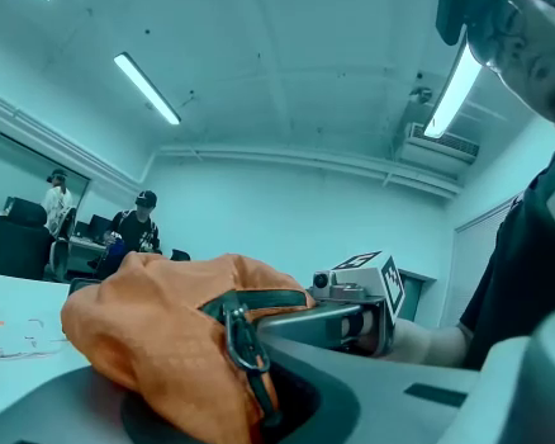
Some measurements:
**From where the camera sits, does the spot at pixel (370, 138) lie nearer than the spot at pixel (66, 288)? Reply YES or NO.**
NO.

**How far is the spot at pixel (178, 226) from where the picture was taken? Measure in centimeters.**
It's 266 cm away.

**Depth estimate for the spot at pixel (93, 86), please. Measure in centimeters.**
About 174 cm from the camera.

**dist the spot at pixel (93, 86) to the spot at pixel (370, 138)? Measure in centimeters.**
About 414 cm.

